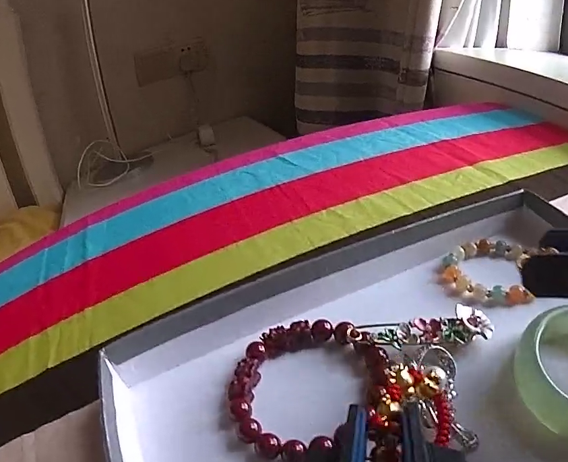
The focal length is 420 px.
Locate the brooch with one point. Format: JSON
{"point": [432, 330]}
Which is nearer to us in this shot, point (170, 27) or point (502, 96)? Format: JSON
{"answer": "point (502, 96)"}
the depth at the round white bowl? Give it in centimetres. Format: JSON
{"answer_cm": null}
Where in the image do you see a white tray, and how far from the camera (in centimetres)? Format: JSON
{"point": [169, 451], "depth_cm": 17.1}
Tell me how far into the scene the striped cloth at (250, 237) sits, measured from the camera. Give it in centimetres. Format: JSON
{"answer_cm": 31.5}
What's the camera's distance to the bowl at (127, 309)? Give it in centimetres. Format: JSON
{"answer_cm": null}
